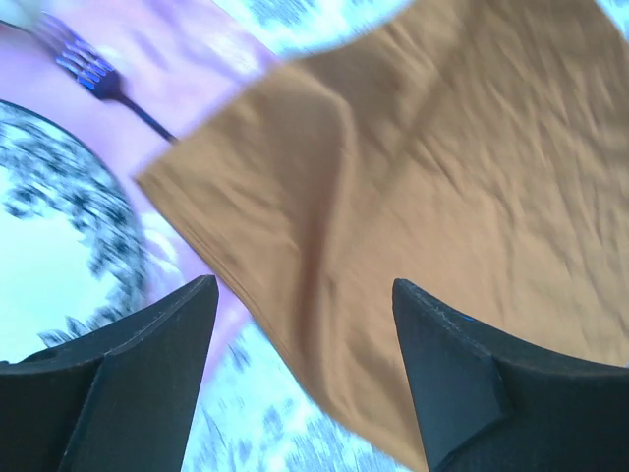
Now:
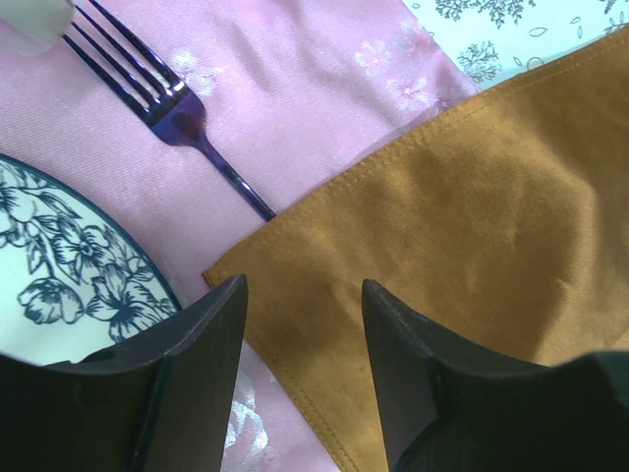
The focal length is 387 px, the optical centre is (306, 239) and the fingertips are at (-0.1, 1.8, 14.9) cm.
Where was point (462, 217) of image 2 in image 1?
[287, 130]
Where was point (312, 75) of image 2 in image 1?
[187, 57]
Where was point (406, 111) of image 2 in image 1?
[244, 74]
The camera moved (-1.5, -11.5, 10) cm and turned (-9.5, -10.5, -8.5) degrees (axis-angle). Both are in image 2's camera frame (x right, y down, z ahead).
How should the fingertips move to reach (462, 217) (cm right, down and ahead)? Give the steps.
In image 1: (287, 130)
Lens distortion: small
Corrected for the turn = (287, 130) rotated by (9.5, 10.5, 8.5) degrees = (382, 59)
Shift in y = 59 - 217 = -158 px
Pixels from centre = 59 - 239 = -180 px
Depth = (focal length * move down - pixels from centre * move ahead) / shift = (387 * (-11.5) - (-180) * 10) / (-158) = (-4450.5 - (-1800)) / (-158) = -2650.5 / (-158) = 16.8 cm
Right of the camera = (x - centre x) * depth / focal length = (462 - 306) * 16.8 / 387 = 6.8 cm
Down from the camera = (y - centre y) * depth / focal length = (217 - 239) * 16.8 / 387 = -1.0 cm
From the fingertips = (right, down, depth) - fingertips = (6.8, -1.0, 16.8) - (-0.1, 1.8, 14.9) = (6.9, -2.8, 1.9) cm
If I closed now, would that point be between the fingertips? no
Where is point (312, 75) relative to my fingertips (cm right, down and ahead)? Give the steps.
In image 1: (187, 57)
Lens distortion: small
Corrected for the turn = (187, 57) rotated by (9.5, 10.5, 8.5) degrees = (288, -33)
Shift in y = -33 - 75 = -108 px
Pixels from centre = -33 - 239 = -272 px
Depth = (focal length * move down - pixels from centre * move ahead) / shift = (387 * (-11.5) - (-272) * 10) / (-108) = (-4450.5 - (-2720)) / (-108) = -1730.5 / (-108) = 16.0 cm
Right of the camera = (x - centre x) * depth / focal length = (312 - 306) * 16.0 / 387 = 0.2 cm
Down from the camera = (y - centre y) * depth / focal length = (75 - 239) * 16.0 / 387 = -6.8 cm
From the fingertips = (right, down, depth) - fingertips = (0.2, -6.8, 16.0) - (-0.1, 1.8, 14.9) = (0.3, -8.6, 1.1) cm
If I closed now, would that point be between the fingertips? no
